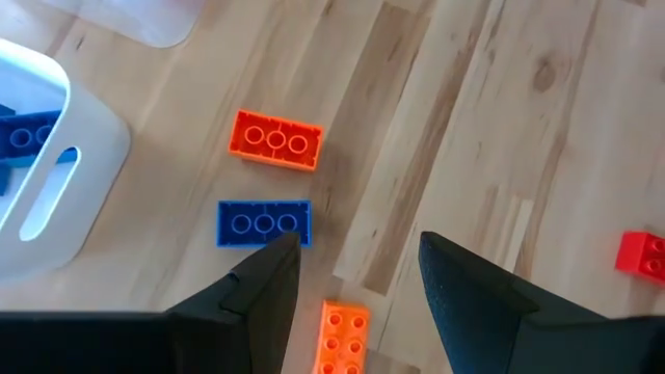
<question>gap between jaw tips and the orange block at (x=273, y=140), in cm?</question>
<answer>Approximately 15.9 centimetres</answer>
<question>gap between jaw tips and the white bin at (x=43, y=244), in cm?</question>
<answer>Approximately 21.2 centimetres</answer>
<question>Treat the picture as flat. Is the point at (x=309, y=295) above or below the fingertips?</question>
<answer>Below</answer>
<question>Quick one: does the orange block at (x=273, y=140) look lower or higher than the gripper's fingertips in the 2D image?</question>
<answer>Higher</answer>
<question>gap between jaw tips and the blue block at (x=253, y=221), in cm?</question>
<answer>Approximately 14.4 centimetres</answer>
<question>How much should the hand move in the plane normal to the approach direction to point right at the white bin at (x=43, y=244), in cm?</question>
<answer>Left 19.0 centimetres, down 4.6 centimetres</answer>
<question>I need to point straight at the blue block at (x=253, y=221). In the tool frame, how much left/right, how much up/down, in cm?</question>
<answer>Left 6.8 centimetres, down 4.6 centimetres</answer>
